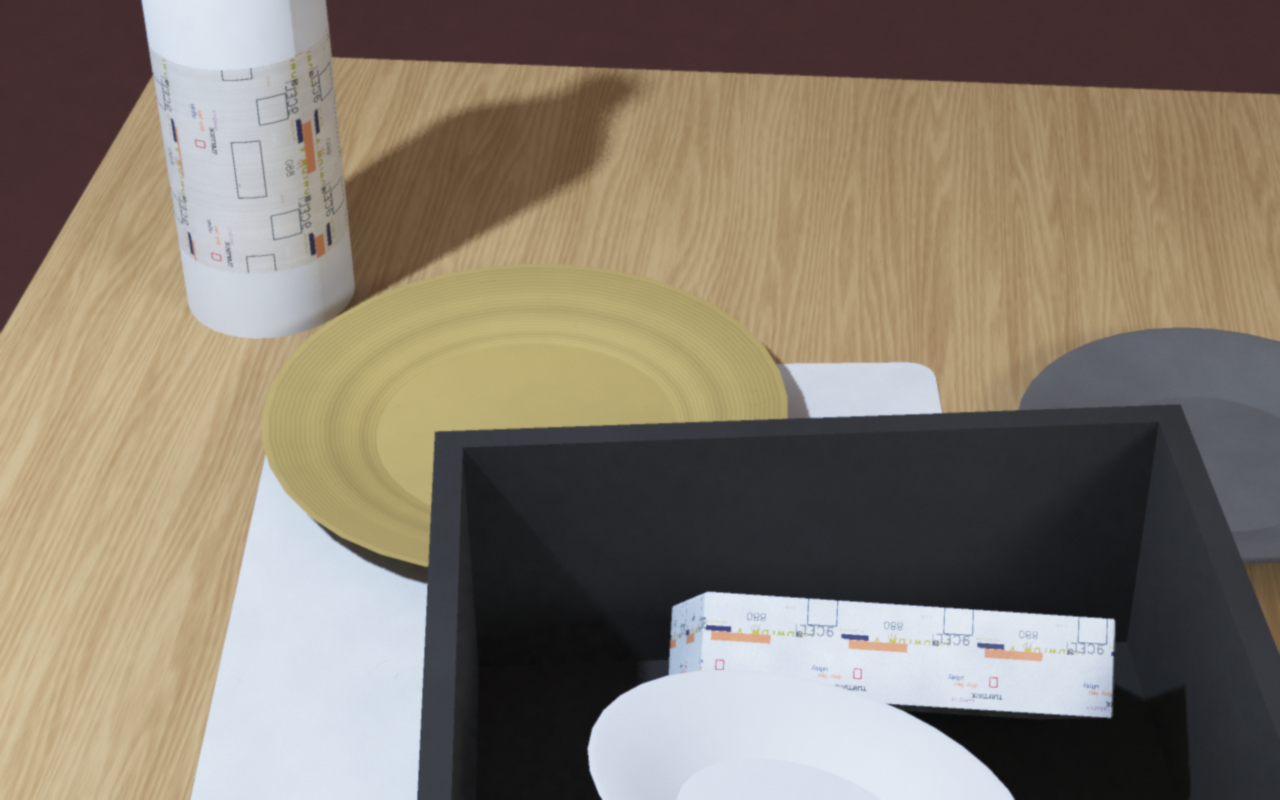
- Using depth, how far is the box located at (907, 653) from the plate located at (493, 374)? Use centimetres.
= 36.2
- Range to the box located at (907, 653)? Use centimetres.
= 85.9
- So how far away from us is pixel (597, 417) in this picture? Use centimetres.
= 112.8
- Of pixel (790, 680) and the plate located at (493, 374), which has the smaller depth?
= pixel (790, 680)
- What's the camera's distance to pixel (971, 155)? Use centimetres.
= 133.8
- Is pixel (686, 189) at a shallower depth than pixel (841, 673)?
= Nope.
